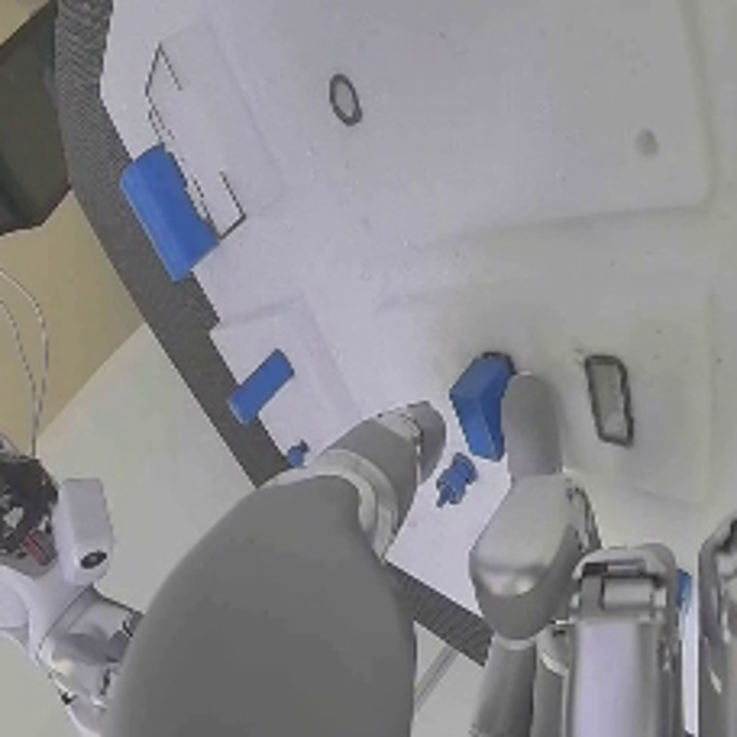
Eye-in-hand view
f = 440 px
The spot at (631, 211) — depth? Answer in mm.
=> 81mm
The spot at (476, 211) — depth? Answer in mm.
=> 111mm
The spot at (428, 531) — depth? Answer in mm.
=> 279mm
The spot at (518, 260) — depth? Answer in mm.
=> 110mm
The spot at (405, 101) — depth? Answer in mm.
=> 110mm
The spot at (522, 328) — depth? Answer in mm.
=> 118mm
